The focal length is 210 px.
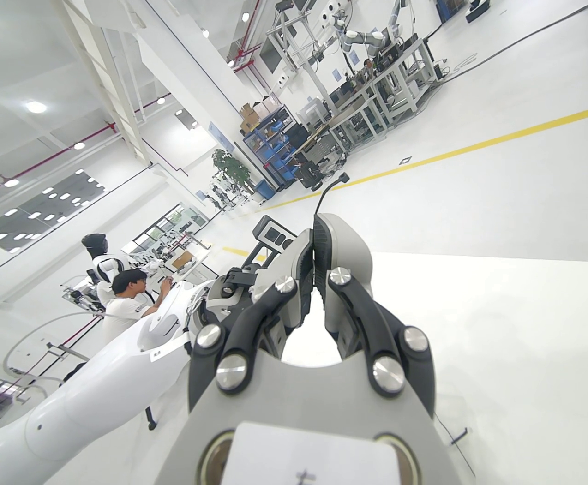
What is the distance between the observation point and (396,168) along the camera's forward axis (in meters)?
2.283

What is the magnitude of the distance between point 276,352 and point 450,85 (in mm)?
4416

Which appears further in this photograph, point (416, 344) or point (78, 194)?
point (78, 194)

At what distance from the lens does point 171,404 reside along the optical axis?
2.068 metres

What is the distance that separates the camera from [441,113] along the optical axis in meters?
2.415

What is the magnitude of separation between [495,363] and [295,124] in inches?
195.21

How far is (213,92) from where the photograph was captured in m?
4.612

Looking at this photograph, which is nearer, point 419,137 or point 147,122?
point 419,137

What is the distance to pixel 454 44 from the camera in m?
3.621

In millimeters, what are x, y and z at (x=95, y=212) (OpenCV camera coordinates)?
(-5244, -834, 5959)

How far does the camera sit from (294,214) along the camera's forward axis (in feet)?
11.766

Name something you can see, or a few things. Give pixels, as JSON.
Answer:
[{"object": "zip tie", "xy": [327, 189]}]

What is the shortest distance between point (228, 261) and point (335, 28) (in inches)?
162.20

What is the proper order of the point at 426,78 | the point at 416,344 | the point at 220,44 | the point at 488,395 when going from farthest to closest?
the point at 220,44, the point at 426,78, the point at 488,395, the point at 416,344

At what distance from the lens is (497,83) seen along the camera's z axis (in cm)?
197.8

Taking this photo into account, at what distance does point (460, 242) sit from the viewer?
1.170 meters

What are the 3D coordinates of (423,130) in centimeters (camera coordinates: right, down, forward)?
(171.7, -148.3, 244.3)

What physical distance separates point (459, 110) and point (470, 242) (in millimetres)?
2110
